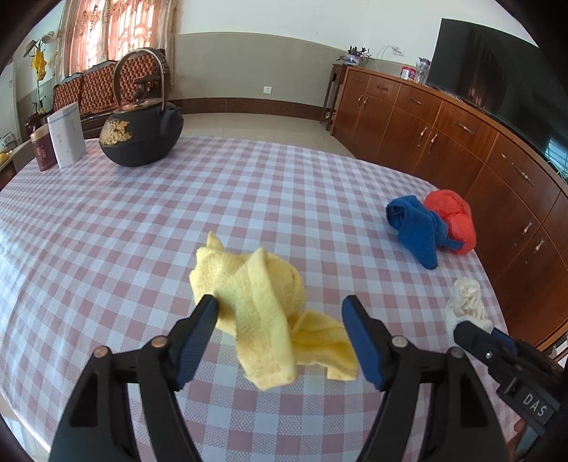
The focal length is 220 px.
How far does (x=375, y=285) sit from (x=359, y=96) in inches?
71.35

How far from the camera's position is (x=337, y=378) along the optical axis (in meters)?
0.117

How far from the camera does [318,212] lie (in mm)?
244

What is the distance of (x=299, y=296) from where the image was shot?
4.54 inches

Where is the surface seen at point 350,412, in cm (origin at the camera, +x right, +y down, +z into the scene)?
(4.9, 11.3, 10.4)

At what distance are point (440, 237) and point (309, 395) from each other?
218 millimetres

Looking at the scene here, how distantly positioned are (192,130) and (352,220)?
1.846 metres

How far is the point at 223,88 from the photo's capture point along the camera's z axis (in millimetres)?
1866

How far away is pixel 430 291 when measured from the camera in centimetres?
18.2

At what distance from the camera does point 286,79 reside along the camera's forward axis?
1.879 m

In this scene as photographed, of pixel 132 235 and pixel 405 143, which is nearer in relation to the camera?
pixel 132 235

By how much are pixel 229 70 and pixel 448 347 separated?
2555 millimetres

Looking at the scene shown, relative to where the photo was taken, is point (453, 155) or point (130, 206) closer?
point (130, 206)

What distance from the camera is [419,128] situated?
35.56 inches

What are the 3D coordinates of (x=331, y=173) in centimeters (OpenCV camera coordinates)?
(8.5, -10.7, 32.1)

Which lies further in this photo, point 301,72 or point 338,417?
point 301,72

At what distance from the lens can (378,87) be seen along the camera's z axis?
3.763 ft

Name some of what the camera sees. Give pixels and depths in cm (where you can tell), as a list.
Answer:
- maroon tin (43,151)
- black iron teapot (142,133): 22.7 cm
- white box (67,137)
- checked tablecloth (142,213): 20.7 cm
- crumpled yellow cloth (265,295): 9.9 cm
